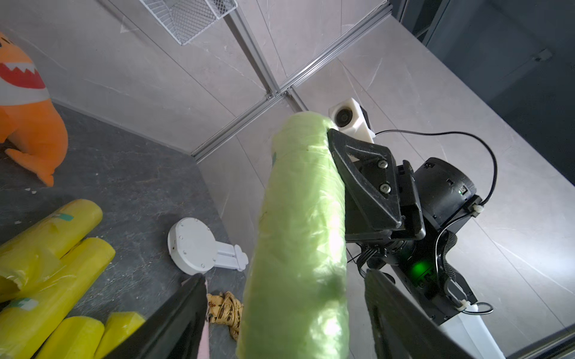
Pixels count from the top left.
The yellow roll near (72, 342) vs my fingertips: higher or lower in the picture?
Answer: In the picture, the yellow roll near (72, 342) appears lower than the fingertips.
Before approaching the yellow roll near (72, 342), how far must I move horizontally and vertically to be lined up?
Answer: Shift 23.9 cm to the left and 17.2 cm down.
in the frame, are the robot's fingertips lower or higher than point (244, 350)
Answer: The robot's fingertips are higher in the frame.
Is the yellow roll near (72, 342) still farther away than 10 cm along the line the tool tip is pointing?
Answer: no
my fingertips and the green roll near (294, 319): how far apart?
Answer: 2.4 cm.
